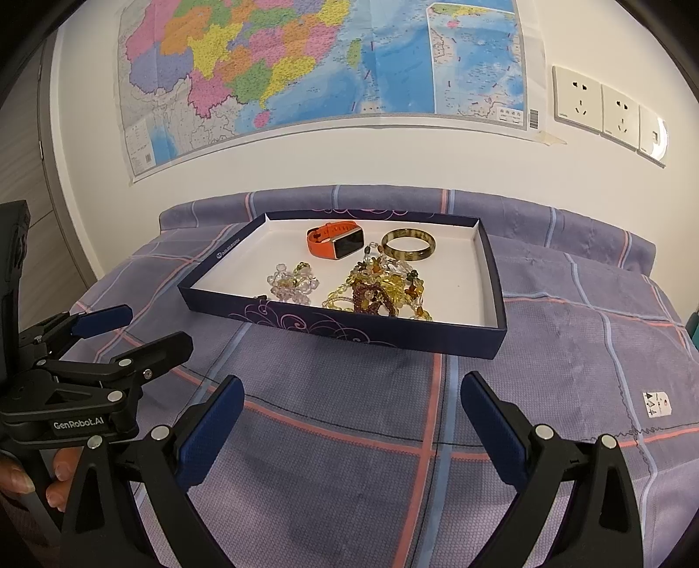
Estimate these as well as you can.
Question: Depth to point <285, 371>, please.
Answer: 18.5 cm

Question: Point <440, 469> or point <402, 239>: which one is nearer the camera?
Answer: point <440, 469>

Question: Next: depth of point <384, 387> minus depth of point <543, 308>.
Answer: -3.1 cm

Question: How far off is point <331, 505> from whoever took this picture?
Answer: 11.0 cm

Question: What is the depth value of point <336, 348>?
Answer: 19.7 cm

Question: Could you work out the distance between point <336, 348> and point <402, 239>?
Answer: 17.3 cm

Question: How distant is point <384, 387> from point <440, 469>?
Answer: 6.6 cm

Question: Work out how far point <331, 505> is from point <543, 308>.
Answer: 22.9 cm

